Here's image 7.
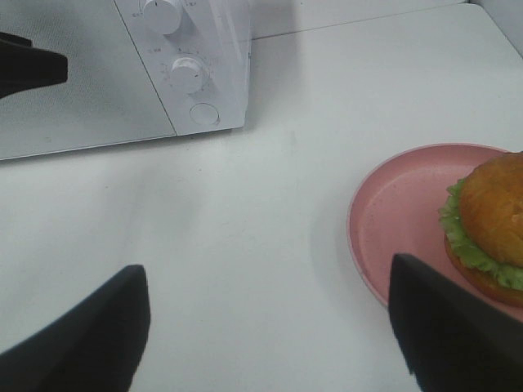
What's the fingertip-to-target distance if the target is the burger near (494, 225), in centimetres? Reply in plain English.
The separation between the fingertips and the burger near (494, 225) measures 24.2cm.
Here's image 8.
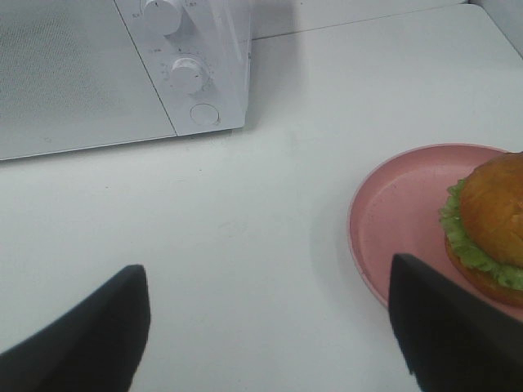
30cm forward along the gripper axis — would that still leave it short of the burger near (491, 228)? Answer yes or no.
no
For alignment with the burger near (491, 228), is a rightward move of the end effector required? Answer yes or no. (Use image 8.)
yes
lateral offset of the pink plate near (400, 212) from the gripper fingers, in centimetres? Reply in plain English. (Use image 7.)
Seen from the wrist camera, the pink plate near (400, 212) is offset from the fingertips by 14.5cm right.
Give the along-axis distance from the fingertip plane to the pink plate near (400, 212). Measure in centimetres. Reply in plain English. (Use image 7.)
The fingertips would draw level with the pink plate near (400, 212) after a forward move of 27.0cm.
